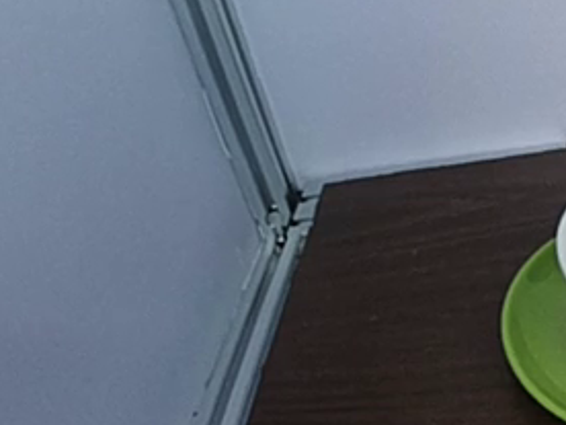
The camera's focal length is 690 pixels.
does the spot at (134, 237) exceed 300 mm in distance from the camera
Yes.
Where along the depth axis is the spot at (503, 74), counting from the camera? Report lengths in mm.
448
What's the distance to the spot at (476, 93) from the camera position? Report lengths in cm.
46.1
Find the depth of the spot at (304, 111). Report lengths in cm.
50.3
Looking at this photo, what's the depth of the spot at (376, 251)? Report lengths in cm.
40.4
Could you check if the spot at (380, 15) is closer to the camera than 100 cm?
Yes.
